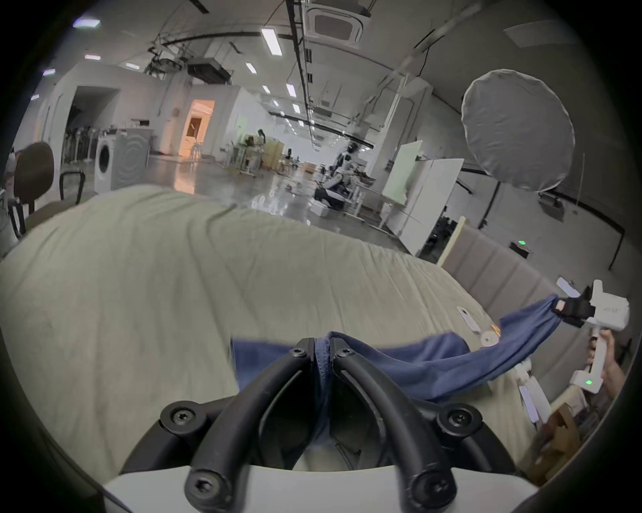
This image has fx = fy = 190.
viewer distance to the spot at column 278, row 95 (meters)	5.49
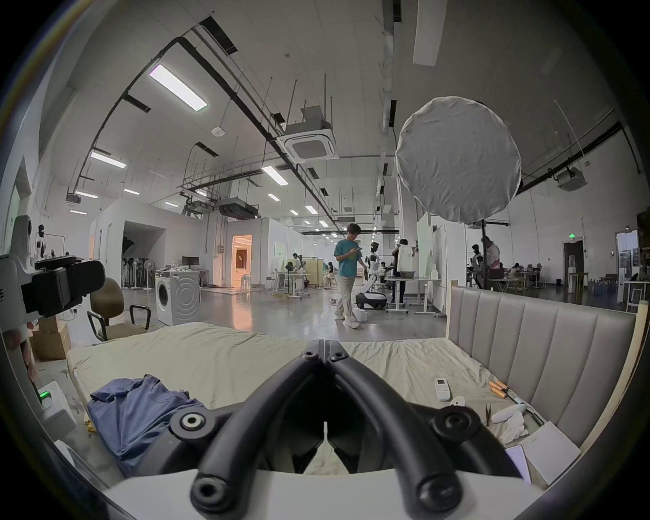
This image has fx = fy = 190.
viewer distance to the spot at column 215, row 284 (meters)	7.04
